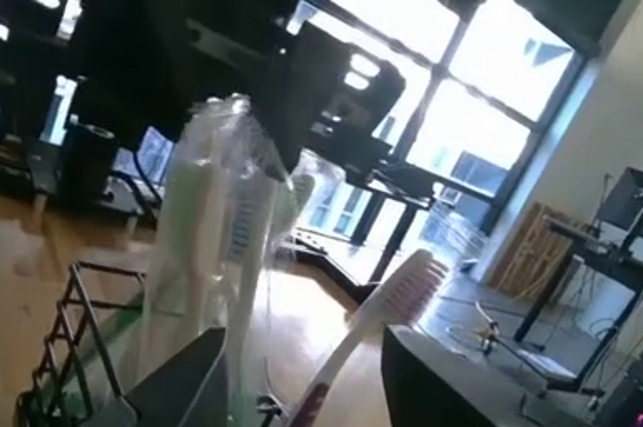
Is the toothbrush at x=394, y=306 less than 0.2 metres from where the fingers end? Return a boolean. True
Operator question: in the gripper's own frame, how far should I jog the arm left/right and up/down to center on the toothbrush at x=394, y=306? Right 0.040 metres, then down 0.037 metres
